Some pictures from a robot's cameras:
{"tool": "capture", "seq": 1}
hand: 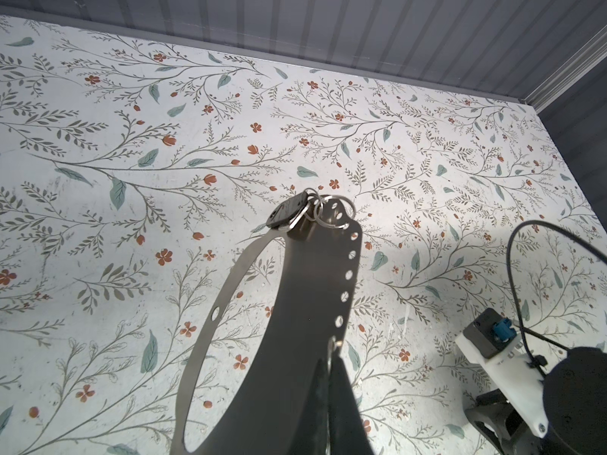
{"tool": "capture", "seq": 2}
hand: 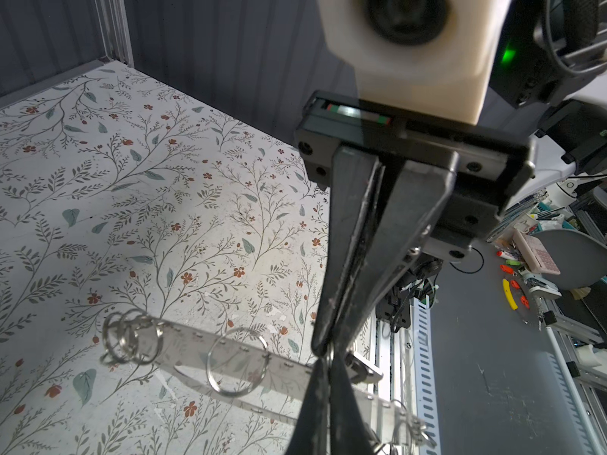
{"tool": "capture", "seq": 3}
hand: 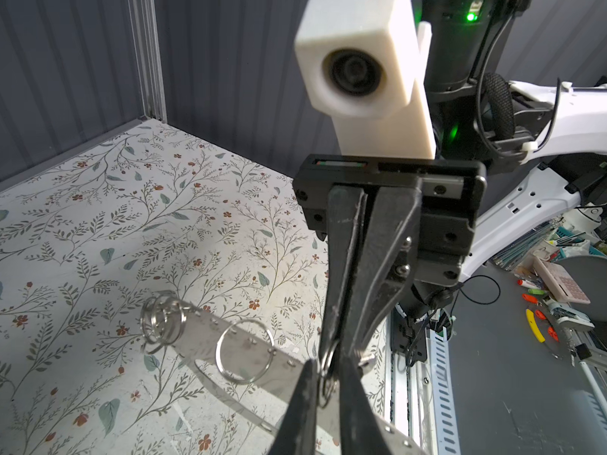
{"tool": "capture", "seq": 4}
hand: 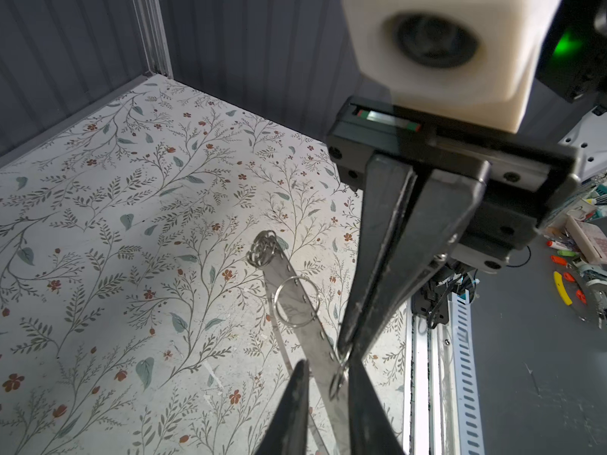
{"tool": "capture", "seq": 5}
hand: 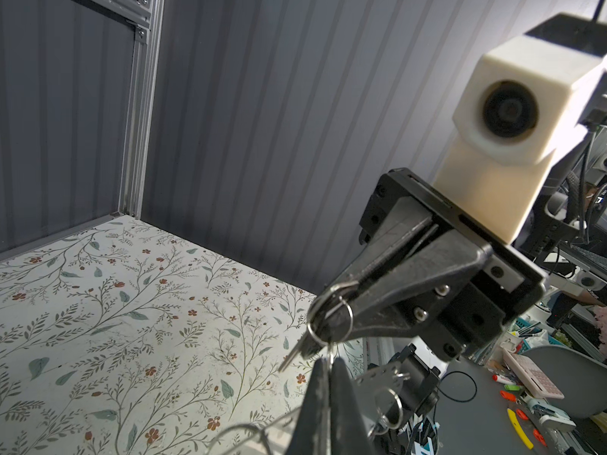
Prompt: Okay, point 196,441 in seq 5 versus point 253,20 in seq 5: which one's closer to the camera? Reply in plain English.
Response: Point 196,441 in seq 5.

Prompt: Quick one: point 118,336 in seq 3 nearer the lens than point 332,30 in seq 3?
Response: Nope.

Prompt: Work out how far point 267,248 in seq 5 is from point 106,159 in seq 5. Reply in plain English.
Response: Somewhere around 0.443 m.

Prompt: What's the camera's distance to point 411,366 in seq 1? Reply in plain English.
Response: Its depth is about 0.302 m.

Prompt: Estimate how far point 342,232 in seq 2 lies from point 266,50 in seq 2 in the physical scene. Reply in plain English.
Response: Around 0.626 m, point to point.

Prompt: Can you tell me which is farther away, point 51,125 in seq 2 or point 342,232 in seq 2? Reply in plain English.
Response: Point 51,125 in seq 2 is further.

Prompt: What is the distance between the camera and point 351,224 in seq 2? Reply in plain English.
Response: It's about 0.102 m away.

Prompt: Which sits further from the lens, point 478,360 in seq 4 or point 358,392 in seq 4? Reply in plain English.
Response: It would be point 478,360 in seq 4.

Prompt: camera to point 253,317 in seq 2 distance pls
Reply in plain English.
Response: Depth: 0.401 m.

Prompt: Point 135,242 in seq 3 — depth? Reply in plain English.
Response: Approximately 0.476 m.

